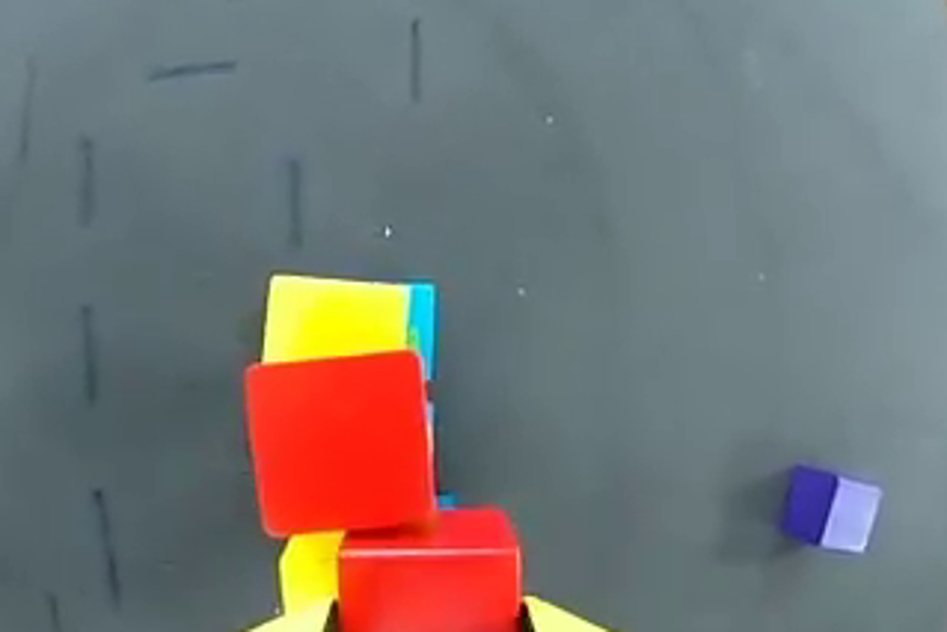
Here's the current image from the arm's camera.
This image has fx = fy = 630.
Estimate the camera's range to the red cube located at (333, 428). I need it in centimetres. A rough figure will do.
The scene depth at the red cube located at (333, 428) is 10 cm.
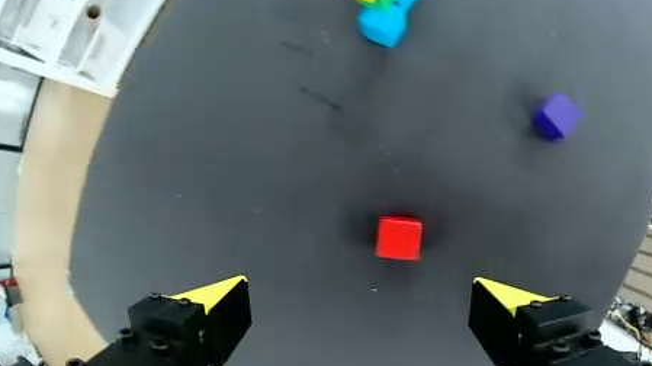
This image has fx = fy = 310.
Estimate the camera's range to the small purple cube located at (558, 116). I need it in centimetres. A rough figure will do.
The scene depth at the small purple cube located at (558, 116) is 21 cm.
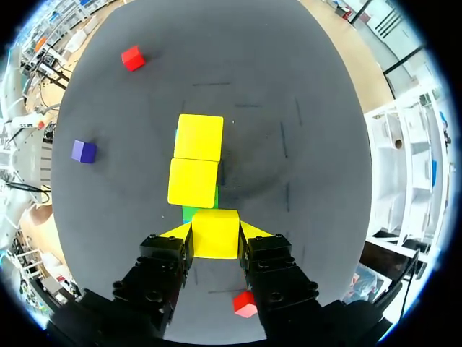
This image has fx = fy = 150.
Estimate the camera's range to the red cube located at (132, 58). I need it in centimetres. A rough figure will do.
The scene depth at the red cube located at (132, 58) is 16 cm.
